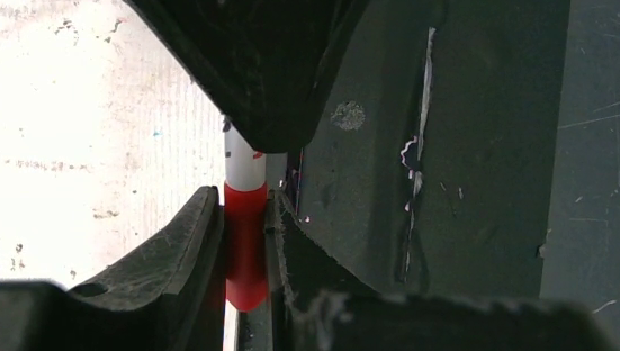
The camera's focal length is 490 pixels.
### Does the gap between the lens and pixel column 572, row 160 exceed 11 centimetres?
yes

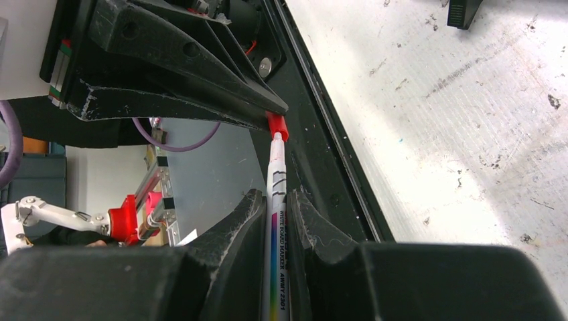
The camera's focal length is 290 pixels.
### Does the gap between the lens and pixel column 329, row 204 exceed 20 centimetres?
yes

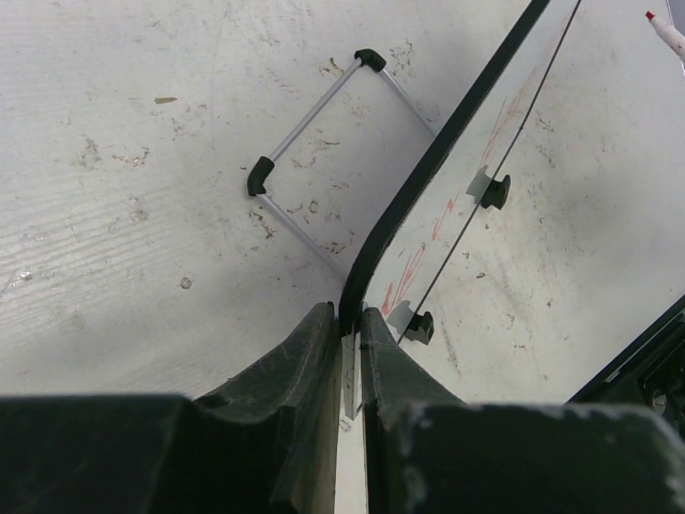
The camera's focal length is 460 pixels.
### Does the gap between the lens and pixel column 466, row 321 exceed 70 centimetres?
no

